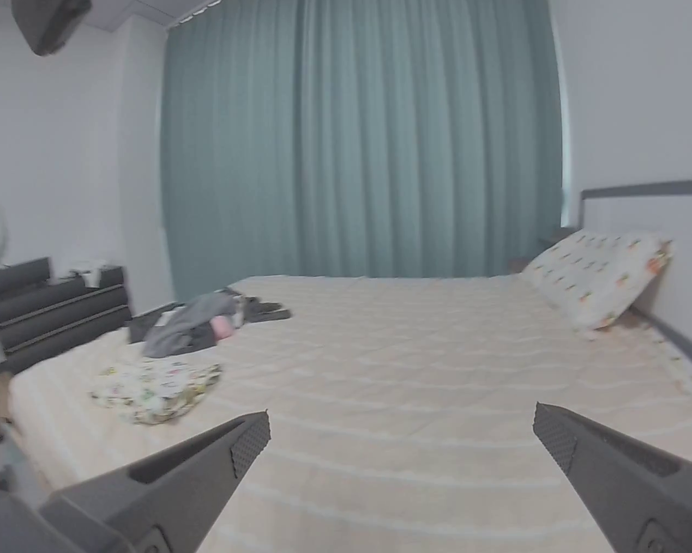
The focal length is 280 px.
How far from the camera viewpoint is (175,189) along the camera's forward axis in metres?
2.395

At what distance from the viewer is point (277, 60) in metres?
1.793

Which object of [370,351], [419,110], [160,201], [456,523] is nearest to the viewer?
[456,523]

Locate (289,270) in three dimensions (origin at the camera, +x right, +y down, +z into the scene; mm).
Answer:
(-422, -43, 2105)

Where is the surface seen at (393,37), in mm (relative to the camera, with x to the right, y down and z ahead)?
(250, -1564, 1483)

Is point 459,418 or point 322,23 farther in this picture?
point 322,23

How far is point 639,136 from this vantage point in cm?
58.4

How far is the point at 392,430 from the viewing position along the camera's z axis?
0.442m

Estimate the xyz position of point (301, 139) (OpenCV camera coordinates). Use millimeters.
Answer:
(-331, -955, 1878)

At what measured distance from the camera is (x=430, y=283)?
4.427 feet

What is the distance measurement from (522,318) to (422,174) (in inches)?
45.67

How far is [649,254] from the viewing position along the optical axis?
0.525m

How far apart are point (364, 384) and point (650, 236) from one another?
0.930 meters

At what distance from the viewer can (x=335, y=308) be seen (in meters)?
1.122

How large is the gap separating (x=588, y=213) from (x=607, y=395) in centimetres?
106.8

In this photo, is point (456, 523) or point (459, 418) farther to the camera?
point (459, 418)

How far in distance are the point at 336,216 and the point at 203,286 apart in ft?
4.841

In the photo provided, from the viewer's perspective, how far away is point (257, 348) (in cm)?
82.3

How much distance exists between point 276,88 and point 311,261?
130.8cm

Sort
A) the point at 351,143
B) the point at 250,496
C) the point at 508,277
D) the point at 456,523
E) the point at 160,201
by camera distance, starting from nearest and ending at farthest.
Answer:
the point at 456,523 < the point at 250,496 < the point at 508,277 < the point at 351,143 < the point at 160,201

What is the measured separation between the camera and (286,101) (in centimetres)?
183.5

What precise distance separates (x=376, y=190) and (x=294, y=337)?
1.208m

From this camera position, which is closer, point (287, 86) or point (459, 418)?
point (459, 418)
